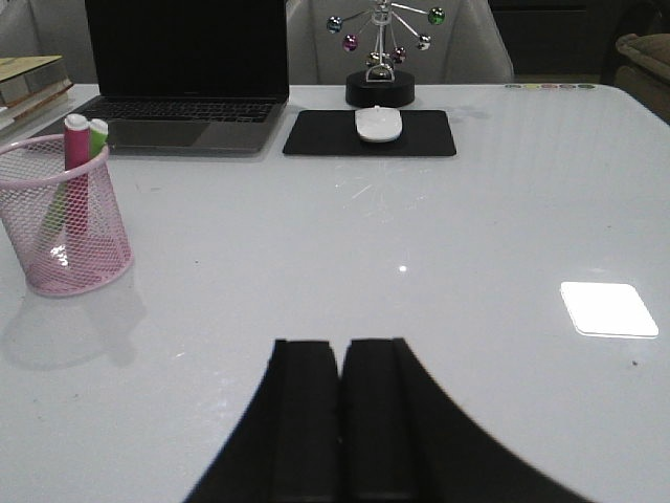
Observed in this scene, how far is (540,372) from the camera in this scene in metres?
0.321

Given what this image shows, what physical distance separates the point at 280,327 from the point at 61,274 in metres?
0.172

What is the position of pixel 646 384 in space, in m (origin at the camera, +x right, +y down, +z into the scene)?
(0.189, 0.087, 0.312)

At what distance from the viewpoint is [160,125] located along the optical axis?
2.254ft

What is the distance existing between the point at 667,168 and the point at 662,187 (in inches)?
2.12

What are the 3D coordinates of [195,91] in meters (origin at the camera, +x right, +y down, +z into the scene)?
(-0.210, -0.227, 0.797)

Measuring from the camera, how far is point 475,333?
0.352m

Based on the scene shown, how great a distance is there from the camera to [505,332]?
1.155ft

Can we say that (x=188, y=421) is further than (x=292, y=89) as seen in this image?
No

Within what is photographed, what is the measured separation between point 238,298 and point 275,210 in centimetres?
13.7

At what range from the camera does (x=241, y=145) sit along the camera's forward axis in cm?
62.6

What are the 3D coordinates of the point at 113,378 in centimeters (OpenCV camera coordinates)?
(-13.7, 8.8, 32.7)

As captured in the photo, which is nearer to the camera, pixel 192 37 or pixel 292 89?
pixel 192 37

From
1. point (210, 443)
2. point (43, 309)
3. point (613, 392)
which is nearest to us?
point (210, 443)

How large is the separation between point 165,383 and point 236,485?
0.275m

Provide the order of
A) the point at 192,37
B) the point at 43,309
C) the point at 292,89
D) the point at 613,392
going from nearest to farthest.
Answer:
the point at 613,392 < the point at 43,309 < the point at 192,37 < the point at 292,89

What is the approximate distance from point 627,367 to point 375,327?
159mm

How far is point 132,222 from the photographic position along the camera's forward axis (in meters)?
0.492

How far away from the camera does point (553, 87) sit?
0.816 meters

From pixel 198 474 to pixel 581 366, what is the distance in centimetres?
23.6

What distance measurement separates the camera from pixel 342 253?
17.28 inches

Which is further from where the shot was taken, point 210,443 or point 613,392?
point 613,392

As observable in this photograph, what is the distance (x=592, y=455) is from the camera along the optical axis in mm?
273
